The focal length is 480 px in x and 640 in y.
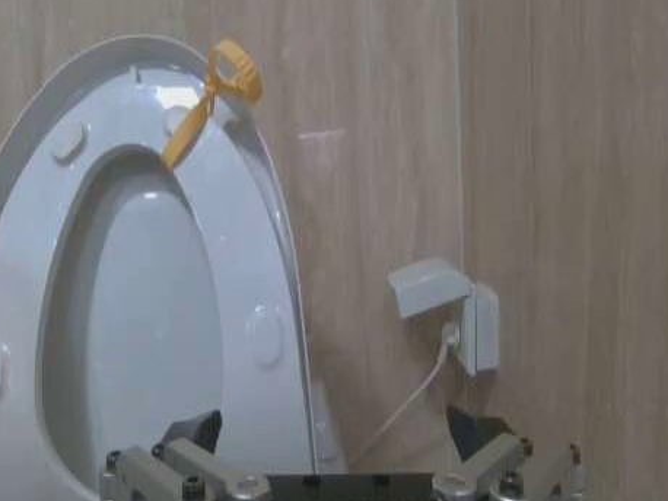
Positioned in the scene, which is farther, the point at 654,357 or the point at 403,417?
the point at 403,417

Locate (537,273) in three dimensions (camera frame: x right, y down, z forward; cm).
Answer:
(24.1, 2.1, 57.0)

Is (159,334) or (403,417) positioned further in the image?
(403,417)

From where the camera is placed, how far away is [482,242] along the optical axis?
73.2cm

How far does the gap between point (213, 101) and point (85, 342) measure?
0.258m

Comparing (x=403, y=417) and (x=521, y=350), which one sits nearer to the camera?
(x=521, y=350)

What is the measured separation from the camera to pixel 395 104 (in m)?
0.807

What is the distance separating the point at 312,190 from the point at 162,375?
14.46 inches

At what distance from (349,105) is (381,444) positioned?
440mm

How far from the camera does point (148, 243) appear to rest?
55.4 centimetres

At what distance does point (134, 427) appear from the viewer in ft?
1.753

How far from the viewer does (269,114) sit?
0.804 m

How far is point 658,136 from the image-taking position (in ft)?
1.240

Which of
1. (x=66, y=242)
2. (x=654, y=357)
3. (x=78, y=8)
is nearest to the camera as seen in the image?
(x=654, y=357)

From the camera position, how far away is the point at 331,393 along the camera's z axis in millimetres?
826

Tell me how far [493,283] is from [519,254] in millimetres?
88

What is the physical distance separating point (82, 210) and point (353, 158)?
0.432 meters

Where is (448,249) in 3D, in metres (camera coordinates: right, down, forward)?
(0.195, 0.000, 0.818)

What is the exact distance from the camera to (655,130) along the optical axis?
0.381m

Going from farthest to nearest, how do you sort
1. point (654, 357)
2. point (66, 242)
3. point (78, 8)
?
point (78, 8), point (66, 242), point (654, 357)

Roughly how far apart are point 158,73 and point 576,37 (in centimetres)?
46.0

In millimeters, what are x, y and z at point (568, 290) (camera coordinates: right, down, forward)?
(247, 32, 508)

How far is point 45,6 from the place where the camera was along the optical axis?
770 mm
